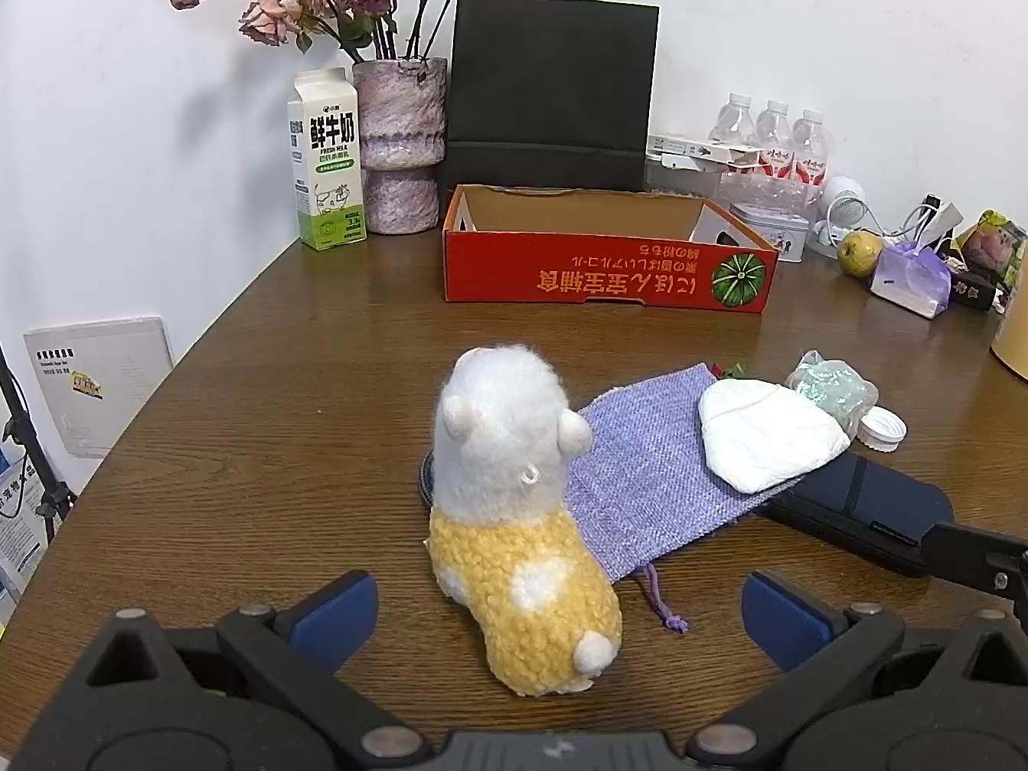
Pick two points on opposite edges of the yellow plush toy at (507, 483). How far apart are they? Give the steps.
Actual size ≈ 12.8 cm
Edge pixels: (486, 348), (542, 694)
Size in pixels = √((542 − 486)² + (694 − 348)²) = 351 px
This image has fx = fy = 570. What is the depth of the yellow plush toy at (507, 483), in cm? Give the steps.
Depth = focal length × actual size ÷ size in pixels = 570 × 12.8 ÷ 351 = 20.8 cm
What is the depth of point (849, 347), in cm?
52.4
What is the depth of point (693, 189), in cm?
71.0
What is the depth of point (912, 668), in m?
0.079
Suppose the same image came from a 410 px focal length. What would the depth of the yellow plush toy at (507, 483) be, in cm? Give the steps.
Depth = focal length × actual size ÷ size in pixels = 410 × 12.8 ÷ 351 = 15.0 cm
